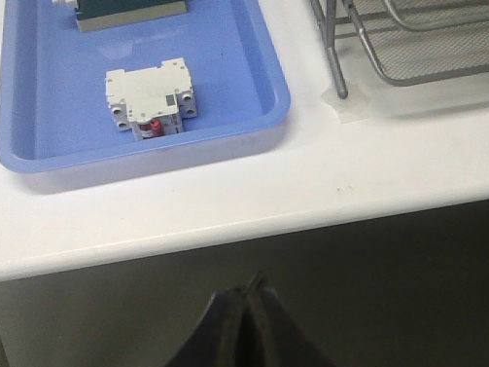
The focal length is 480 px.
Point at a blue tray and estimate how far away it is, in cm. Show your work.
Position in the image: (53, 122)
Endpoints: (0, 86), (286, 86)
Size in the image = 286 - 0 = 286 px
Real size: about 26.5 cm
Distance = focal length * real size / size in the image = 480 * 26.5 / 286 = 44.5 cm
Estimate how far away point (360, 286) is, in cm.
113.4
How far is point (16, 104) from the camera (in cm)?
44.2
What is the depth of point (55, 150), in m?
0.441
